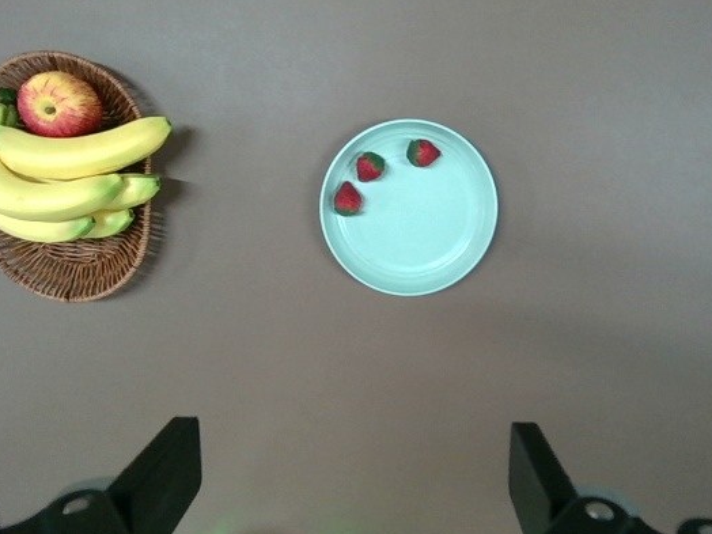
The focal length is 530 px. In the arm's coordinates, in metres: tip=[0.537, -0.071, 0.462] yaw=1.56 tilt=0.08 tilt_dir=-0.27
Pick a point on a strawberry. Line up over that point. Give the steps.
Strawberry: at (421, 152)
Where the gripper would land: (388, 241)
Gap right in the image ≈ 0.039 m
Gap up in the image ≈ 0.100 m
Image right, in the arm's axes = (cos(yaw), sin(yaw)) = (cos(1.56), sin(1.56)) = (0.011, 1.000)
Image up, in the arm's axes = (-sin(yaw), cos(yaw)) = (-1.000, 0.011)
Move = gap right × image right + gap up × image up = 0.039 × (0.011, 1.000) + 0.100 × (-1.000, 0.011) = (-0.100, 0.040) m
Target = tip + move = (0.537, -0.071) + (-0.100, 0.040) = (0.437, -0.031) m
Length of the move = √((-0.100)² + 0.040²) = 0.108 m
Lined up already (within 0.02 m)? 0.108 ≥ 0.02, so no
